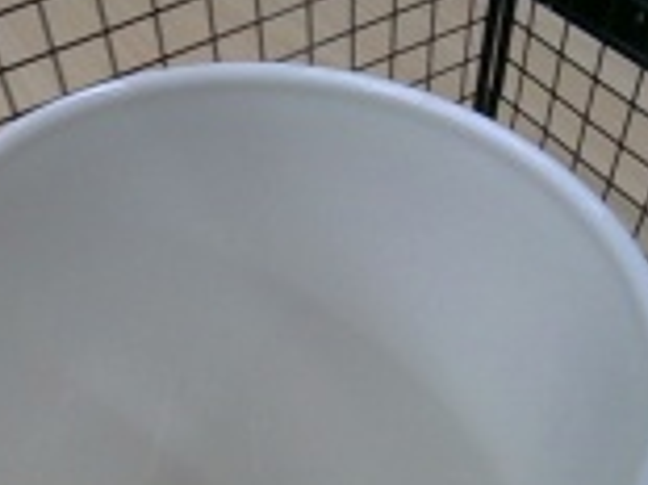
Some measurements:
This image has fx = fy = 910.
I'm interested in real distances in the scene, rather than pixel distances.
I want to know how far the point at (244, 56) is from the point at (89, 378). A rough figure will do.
Around 34cm.
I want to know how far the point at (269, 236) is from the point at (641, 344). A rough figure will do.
Around 4cm.
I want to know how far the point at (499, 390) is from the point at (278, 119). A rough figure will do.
Around 4cm.
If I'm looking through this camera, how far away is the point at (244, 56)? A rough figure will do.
It's about 43cm away.
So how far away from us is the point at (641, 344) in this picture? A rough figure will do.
The depth is 8cm.
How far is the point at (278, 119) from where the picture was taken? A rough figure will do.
About 9cm from the camera.
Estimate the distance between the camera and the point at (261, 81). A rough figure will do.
About 9cm from the camera.
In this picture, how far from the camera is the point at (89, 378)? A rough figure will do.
The point at (89, 378) sits about 10cm away.
